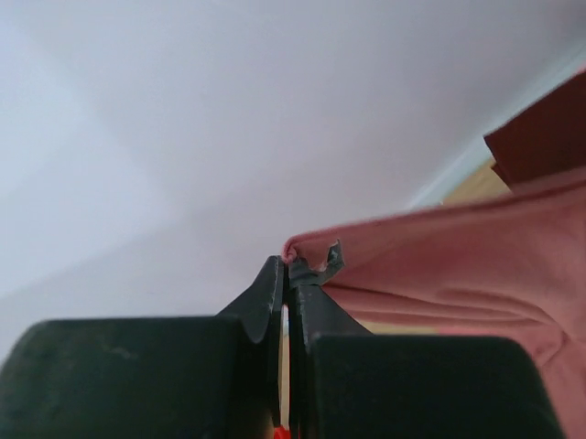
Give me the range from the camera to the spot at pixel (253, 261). 69.9 cm.
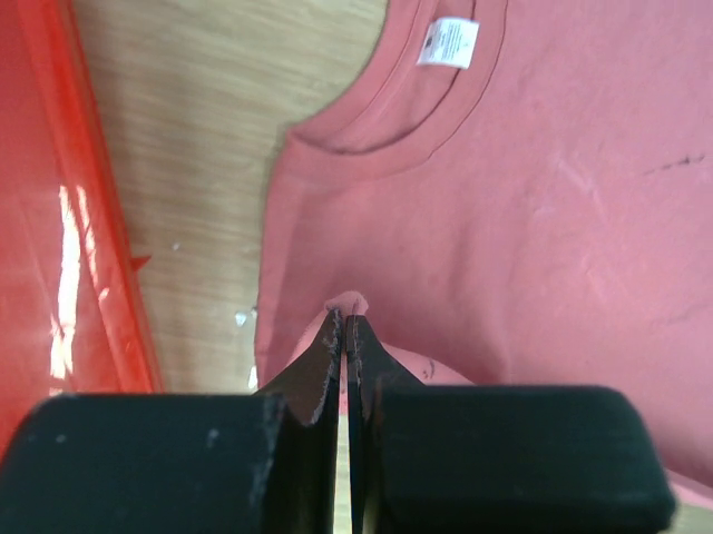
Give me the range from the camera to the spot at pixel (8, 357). 25.3 cm.
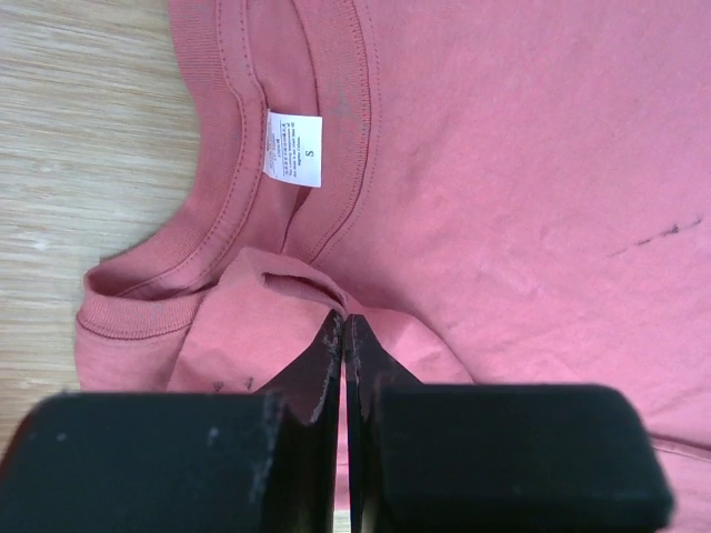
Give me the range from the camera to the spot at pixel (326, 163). 18.4 cm.
